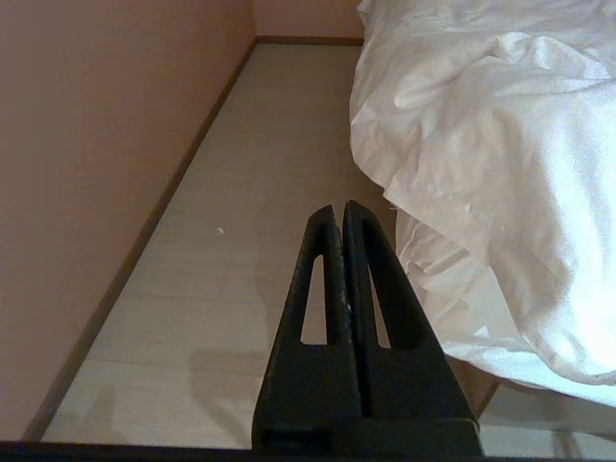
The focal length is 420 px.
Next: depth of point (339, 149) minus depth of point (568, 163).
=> 120.1 centimetres.
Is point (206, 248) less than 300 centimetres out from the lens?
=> Yes.
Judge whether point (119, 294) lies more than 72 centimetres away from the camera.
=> Yes.
